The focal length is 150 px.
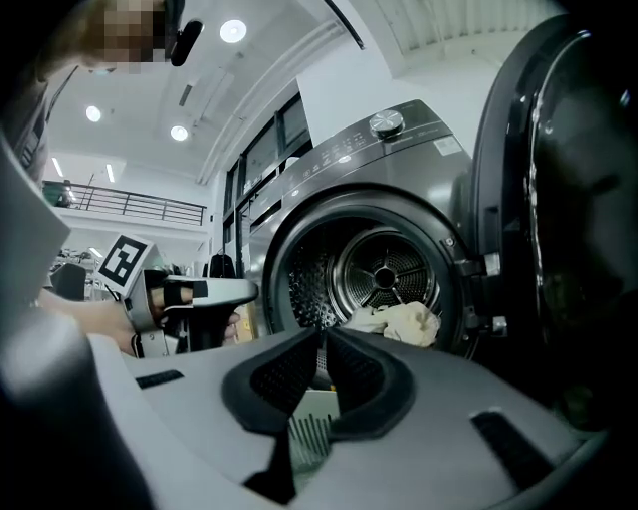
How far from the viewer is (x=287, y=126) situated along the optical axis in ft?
8.686

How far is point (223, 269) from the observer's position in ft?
9.140

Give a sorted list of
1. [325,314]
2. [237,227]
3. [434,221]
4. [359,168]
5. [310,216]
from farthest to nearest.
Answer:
1. [237,227]
2. [325,314]
3. [310,216]
4. [359,168]
5. [434,221]

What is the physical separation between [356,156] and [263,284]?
38.9cm

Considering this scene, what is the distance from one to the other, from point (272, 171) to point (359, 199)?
2.720 m

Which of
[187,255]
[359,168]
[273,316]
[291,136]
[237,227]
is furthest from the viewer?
[187,255]

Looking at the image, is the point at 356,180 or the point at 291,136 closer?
the point at 356,180

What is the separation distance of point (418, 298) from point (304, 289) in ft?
1.635

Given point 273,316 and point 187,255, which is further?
point 187,255

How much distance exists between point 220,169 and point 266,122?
7.131 feet

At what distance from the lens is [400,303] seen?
0.614 metres

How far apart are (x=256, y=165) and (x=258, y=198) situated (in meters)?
3.605

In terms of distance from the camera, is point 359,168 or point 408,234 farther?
point 359,168

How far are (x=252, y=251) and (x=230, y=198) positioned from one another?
4.486m

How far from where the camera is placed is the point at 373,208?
0.250m

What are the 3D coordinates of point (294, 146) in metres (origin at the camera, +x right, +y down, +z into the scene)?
(-0.383, -1.735, 2.076)

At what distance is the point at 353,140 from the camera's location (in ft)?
0.859

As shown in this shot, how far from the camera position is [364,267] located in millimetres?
731

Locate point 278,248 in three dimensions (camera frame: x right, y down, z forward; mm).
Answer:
(-106, -17, 390)

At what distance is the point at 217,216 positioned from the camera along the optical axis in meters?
3.719

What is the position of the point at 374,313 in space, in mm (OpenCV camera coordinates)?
(144, 153, 367)

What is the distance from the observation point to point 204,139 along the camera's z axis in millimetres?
3006

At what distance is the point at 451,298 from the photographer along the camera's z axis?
0.577 feet
